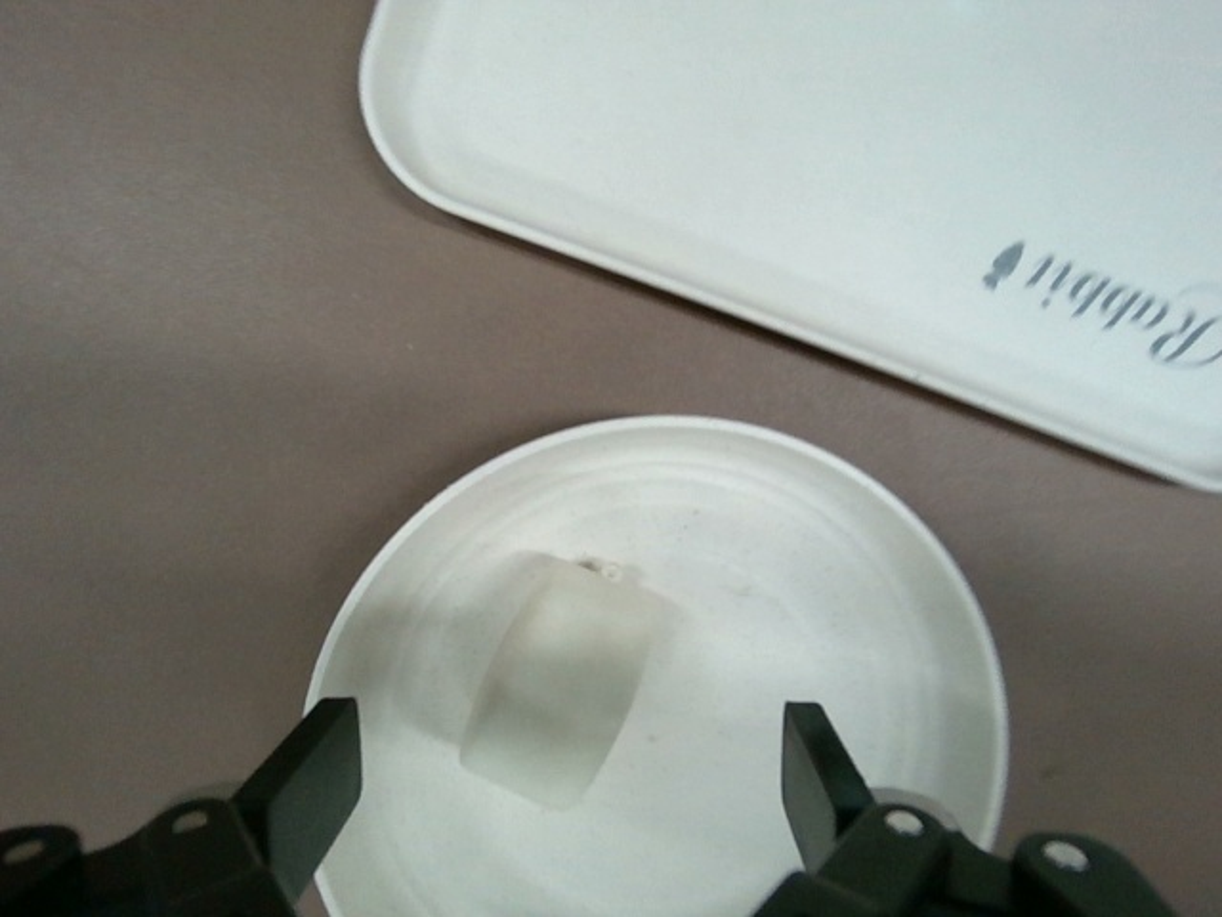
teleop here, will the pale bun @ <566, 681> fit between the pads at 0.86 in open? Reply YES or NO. NO.
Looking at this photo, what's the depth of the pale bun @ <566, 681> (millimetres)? 210 mm.
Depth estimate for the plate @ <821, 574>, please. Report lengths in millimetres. 219 mm.
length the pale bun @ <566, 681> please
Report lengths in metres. 0.066 m.
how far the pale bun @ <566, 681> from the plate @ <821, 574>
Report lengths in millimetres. 81 mm.
